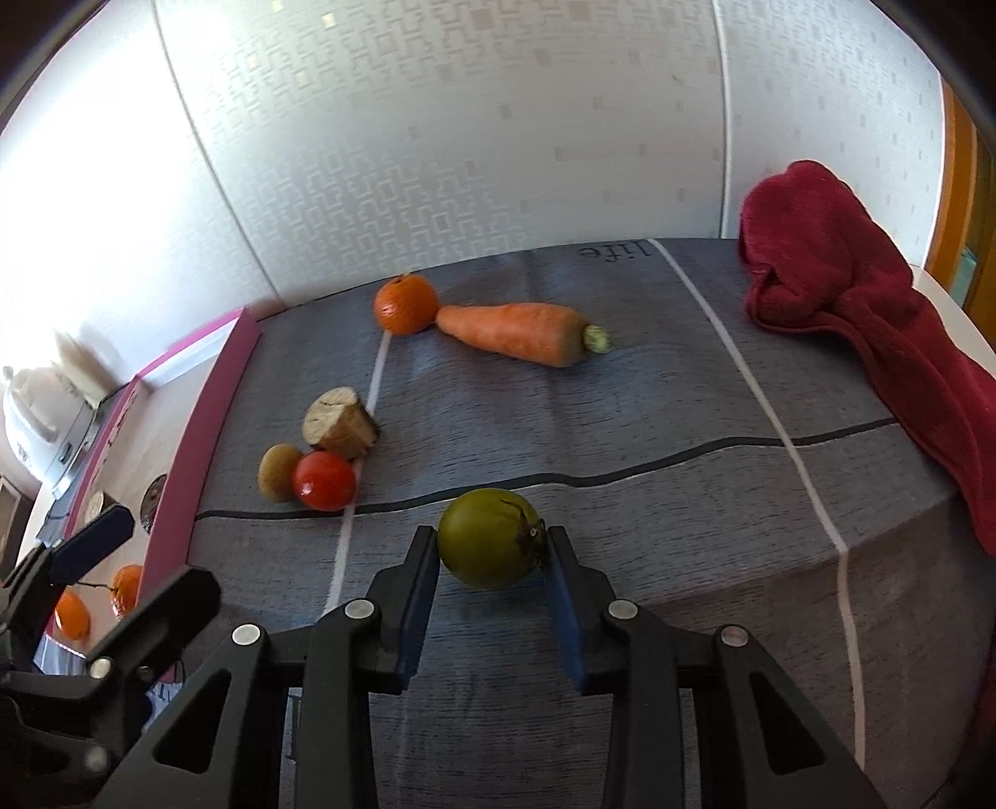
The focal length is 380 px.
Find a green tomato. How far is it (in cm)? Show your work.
Position in the image: (489, 545)
Edges: (438, 539), (541, 539)
Size in the image = 541 - 438 = 103 px
Real size ≈ 3.1 cm
Distance = focal length × real size / size in the image = 380 × 3.1 / 103 = 11.4 cm
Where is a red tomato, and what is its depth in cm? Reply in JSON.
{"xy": [324, 481], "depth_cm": 14.7}
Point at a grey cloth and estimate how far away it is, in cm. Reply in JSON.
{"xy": [654, 436], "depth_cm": 14.6}
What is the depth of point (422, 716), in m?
0.10
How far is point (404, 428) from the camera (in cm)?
18.0
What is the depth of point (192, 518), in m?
0.17
